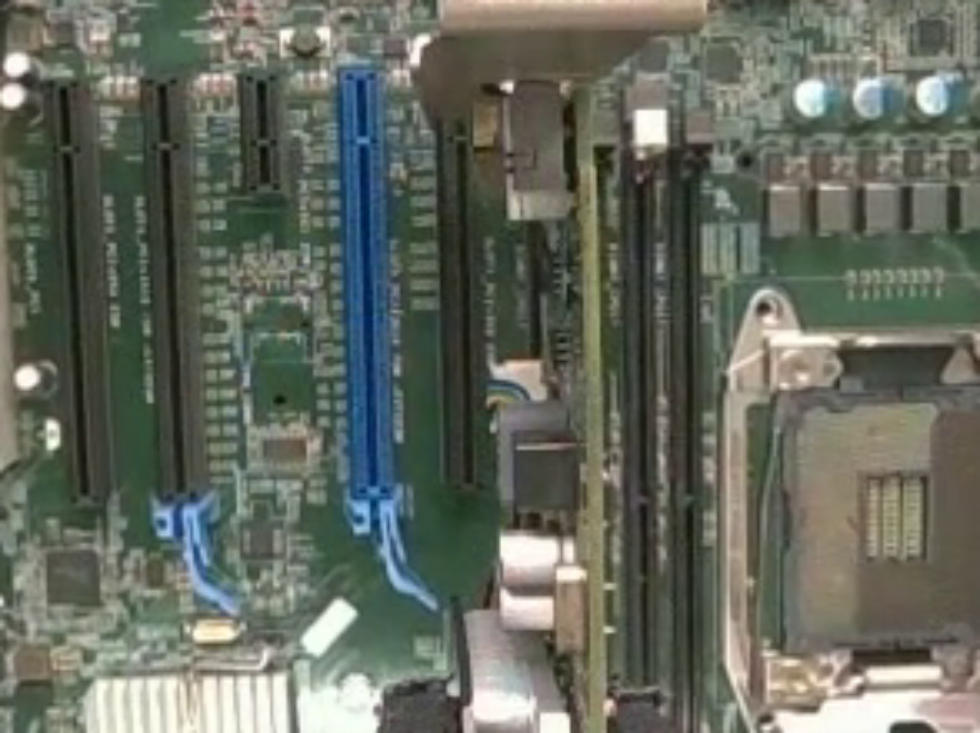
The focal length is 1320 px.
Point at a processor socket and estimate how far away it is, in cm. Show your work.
Position in the image: (881, 511)
Edges: (888, 330), (896, 723)
Apparent span = sqrt((896 - 888)^2 + (723 - 330)^2) = 393 px
True span ≈ 8.6 cm
Distance from the camera = focal length * true span / apparent span = 1320 * 8.6 / 393 = 28.9 cm
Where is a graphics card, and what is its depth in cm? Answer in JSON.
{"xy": [528, 711], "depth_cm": 13.9}
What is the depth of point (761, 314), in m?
0.286
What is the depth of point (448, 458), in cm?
28.4
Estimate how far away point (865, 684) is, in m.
0.290
